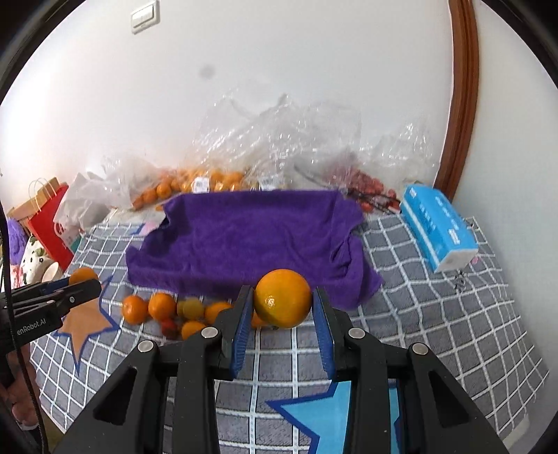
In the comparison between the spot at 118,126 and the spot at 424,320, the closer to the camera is the spot at 424,320.
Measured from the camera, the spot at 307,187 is 41.6 centimeters away.
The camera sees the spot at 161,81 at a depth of 36.4 centimeters.
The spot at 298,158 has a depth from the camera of 37.0 centimeters.
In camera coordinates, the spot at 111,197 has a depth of 35.8 centimeters.
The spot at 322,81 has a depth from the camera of 37.9 centimeters.
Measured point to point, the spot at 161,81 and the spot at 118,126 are 20.4 centimeters apart.
